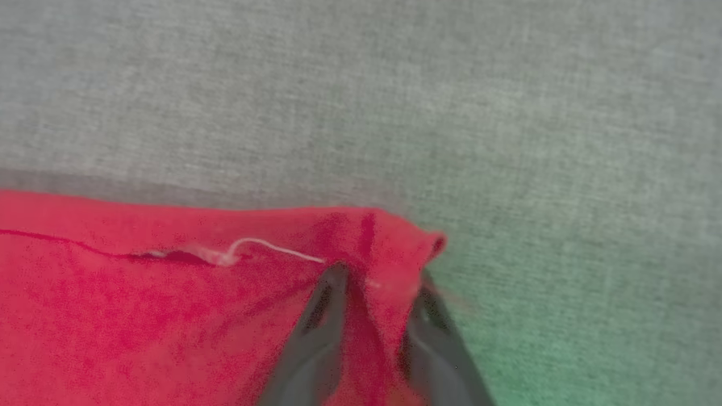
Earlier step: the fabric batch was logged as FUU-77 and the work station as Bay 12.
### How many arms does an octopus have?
An octopus has eight arms.

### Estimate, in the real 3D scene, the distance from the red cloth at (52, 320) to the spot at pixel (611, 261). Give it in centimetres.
14.5

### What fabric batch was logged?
FUU-77

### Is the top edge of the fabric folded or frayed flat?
Folded over

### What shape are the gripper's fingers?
Narrow and elongated

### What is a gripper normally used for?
It is used to grasp and hold objects so they can be moved.

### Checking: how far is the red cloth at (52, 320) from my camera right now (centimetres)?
9.8

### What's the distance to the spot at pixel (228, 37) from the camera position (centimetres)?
11.6

